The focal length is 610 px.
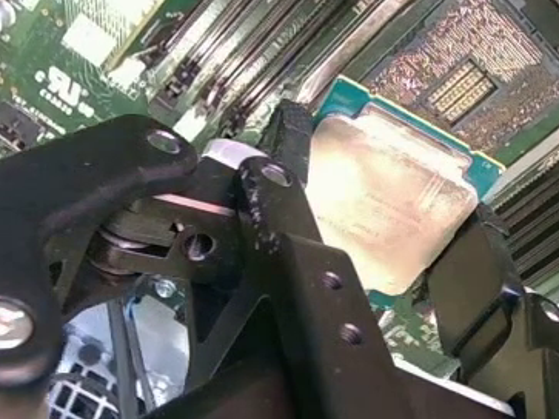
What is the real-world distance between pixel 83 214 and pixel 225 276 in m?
0.032

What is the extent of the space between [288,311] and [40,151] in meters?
0.042

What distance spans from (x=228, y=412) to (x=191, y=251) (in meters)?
0.044

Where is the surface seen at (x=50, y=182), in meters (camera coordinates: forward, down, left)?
(0.085, -0.004, 0.030)

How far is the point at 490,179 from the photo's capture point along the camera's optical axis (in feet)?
0.455

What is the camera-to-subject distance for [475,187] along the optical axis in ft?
0.457

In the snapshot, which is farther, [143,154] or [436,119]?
[436,119]

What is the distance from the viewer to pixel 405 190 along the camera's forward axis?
0.139 meters

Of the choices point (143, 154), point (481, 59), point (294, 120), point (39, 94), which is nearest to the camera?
point (143, 154)

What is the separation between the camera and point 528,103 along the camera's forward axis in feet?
0.613

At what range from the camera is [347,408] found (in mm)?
65

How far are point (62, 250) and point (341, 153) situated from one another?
0.069m

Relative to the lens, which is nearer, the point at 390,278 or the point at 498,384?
the point at 498,384

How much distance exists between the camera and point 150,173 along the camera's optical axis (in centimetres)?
9.8

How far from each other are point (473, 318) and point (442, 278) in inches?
0.78

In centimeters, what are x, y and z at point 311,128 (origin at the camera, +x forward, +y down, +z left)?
(13.4, -1.8, -0.7)

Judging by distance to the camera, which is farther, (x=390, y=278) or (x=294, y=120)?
(x=390, y=278)

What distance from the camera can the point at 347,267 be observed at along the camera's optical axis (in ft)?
0.295

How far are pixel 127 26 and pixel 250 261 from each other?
12.0 cm

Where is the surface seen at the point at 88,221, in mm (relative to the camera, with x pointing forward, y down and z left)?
(86, 2, 26)

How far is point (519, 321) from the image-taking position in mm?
111

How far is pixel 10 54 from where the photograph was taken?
0.201 metres

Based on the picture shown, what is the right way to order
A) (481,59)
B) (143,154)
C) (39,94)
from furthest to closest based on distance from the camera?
(39,94) → (481,59) → (143,154)
